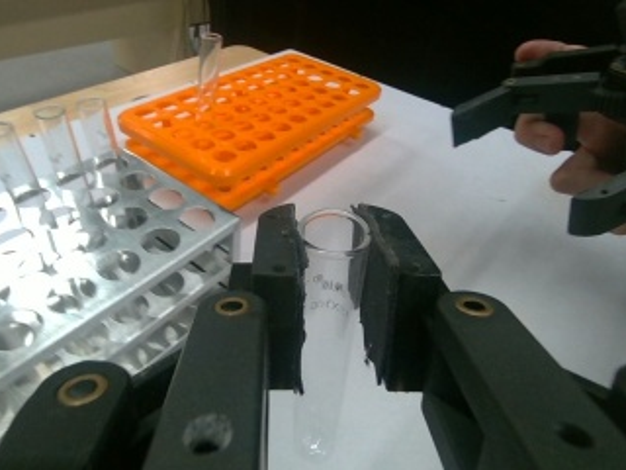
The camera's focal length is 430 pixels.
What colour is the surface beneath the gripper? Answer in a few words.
A white surface
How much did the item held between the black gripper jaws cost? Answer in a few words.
Can't tell from the photo
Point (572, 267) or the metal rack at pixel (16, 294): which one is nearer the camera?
the metal rack at pixel (16, 294)
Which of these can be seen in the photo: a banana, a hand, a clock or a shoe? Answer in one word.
Hand
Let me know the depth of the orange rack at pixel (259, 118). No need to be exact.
approximately 363 millimetres
